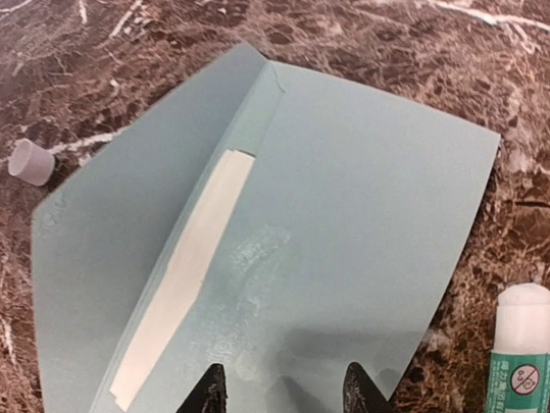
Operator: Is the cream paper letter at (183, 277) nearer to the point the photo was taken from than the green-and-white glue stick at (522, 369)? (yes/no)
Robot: no
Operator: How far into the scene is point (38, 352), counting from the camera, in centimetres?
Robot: 12.1 centimetres
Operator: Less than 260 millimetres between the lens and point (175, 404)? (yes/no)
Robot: yes
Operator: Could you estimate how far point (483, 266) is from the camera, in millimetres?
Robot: 114 millimetres
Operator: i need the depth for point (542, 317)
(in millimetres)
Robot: 84 millimetres
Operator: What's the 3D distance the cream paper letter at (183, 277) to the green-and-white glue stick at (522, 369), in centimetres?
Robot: 12.9 centimetres
